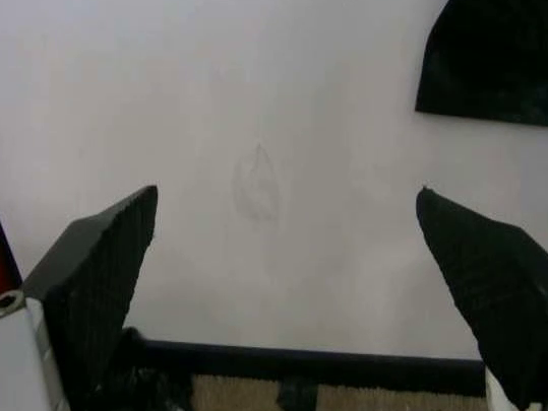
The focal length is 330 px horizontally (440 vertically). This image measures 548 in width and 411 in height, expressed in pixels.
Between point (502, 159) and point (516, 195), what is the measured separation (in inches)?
1.71

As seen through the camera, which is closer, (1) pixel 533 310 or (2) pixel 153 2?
(1) pixel 533 310

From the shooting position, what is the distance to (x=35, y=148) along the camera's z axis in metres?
0.453

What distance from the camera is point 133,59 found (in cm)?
39.7

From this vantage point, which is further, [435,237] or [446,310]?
[446,310]

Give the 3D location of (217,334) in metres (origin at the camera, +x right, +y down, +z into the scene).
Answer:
(-0.094, 0.161, 0.545)

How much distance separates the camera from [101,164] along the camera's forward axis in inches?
17.83

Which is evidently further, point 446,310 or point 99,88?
point 446,310

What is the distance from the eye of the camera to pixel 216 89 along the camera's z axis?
0.402m

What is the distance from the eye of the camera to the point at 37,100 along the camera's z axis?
426 mm

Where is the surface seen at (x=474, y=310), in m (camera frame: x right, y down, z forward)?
(0.057, 0.022, 0.096)

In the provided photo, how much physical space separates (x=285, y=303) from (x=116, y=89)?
0.330 m

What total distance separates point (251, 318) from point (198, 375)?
0.135 metres

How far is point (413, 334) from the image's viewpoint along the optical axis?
50.8 centimetres

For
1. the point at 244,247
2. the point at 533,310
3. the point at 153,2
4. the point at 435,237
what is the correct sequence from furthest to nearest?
1. the point at 244,247
2. the point at 153,2
3. the point at 435,237
4. the point at 533,310

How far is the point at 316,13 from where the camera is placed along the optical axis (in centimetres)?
36.4

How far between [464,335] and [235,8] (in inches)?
18.53

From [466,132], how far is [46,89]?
21.01 inches

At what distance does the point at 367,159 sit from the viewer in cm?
41.8

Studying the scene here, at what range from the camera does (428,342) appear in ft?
1.676

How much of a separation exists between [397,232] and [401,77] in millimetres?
155

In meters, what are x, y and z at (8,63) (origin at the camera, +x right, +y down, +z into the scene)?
(-0.350, -0.141, 0.411)

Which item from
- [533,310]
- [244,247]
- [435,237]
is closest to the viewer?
[533,310]
